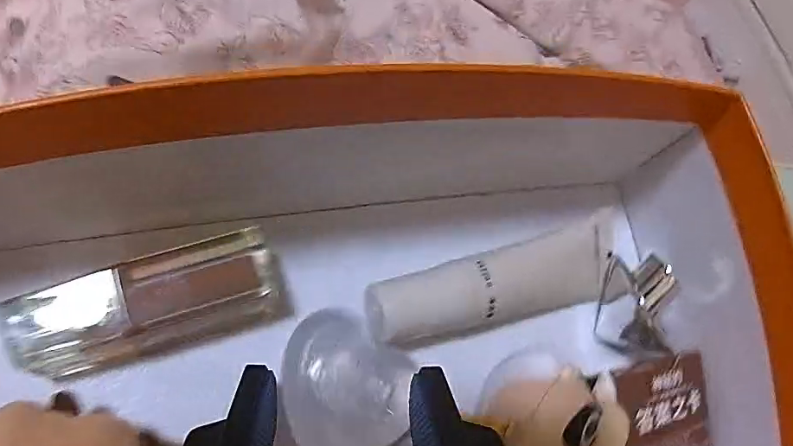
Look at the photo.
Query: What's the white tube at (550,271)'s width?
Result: 21 millimeters, roughly.
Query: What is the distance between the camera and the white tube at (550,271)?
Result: It's roughly 149 millimeters from the lens.
